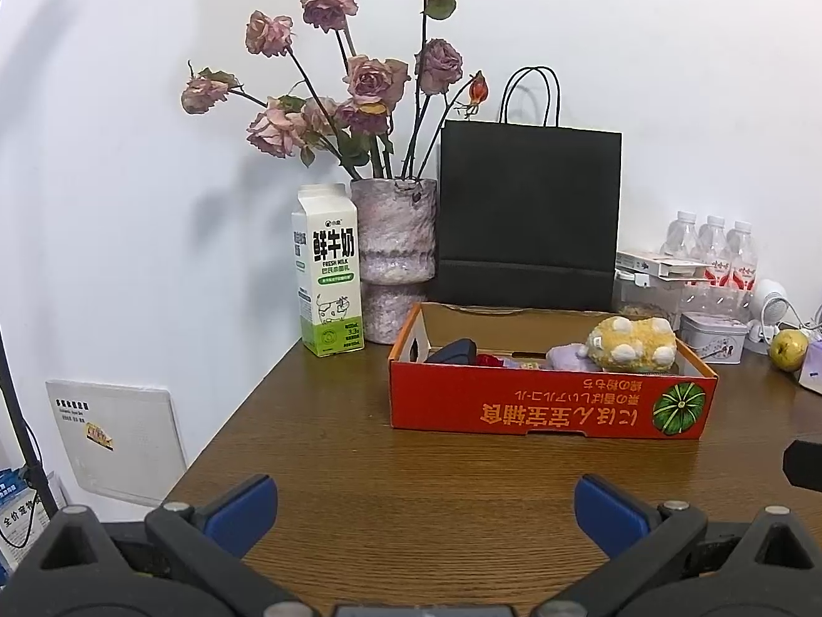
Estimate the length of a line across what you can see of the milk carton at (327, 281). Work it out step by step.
Actual size ~ 23.6 cm
Endpoints: (322, 184), (332, 354)
Size in the image = sqrt((332 - 322)**2 + (354 - 184)**2) = 170 px
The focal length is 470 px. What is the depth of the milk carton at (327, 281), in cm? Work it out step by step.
Distance = focal length * actual size / size in the image = 470 * 23.6 / 170 = 65.2 cm
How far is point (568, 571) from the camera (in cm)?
27.5
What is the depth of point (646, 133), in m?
0.65
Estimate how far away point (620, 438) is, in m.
0.43
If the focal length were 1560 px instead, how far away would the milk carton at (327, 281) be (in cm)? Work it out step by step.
Distance = focal length * actual size / size in the image = 1560 * 23.6 / 170 = 216.6 cm
